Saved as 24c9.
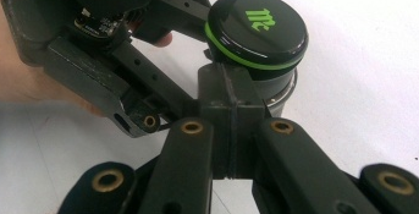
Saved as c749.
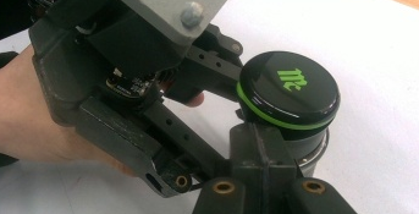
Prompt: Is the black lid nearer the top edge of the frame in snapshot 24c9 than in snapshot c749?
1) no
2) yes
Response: 2

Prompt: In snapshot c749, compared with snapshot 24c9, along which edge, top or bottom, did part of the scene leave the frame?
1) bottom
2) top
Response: 1

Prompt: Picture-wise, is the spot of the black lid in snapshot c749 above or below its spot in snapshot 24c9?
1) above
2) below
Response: 2

